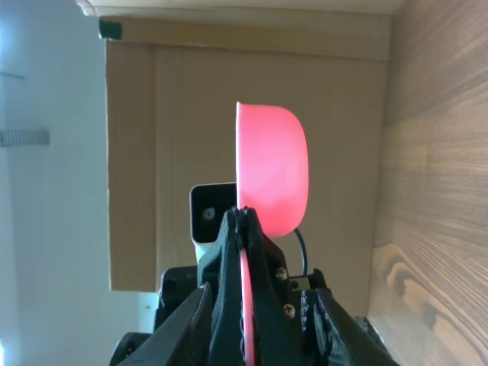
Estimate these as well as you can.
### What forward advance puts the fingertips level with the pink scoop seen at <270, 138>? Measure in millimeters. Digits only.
75

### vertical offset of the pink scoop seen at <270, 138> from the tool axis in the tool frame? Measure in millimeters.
26 up

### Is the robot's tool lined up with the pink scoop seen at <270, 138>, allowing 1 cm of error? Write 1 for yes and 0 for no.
0

